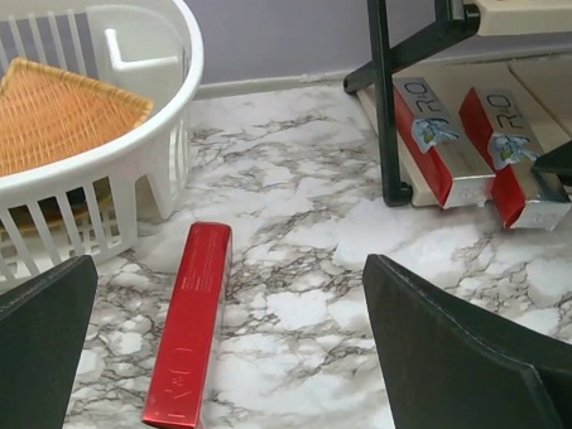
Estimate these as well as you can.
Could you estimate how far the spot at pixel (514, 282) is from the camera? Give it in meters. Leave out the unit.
0.513
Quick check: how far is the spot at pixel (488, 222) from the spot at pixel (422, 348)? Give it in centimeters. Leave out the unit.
49.9
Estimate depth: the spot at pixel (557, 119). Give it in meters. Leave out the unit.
0.662
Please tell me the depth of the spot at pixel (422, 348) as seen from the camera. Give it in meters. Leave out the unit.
0.105
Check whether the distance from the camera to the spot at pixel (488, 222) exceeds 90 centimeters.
No.
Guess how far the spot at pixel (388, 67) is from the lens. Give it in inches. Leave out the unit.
21.5
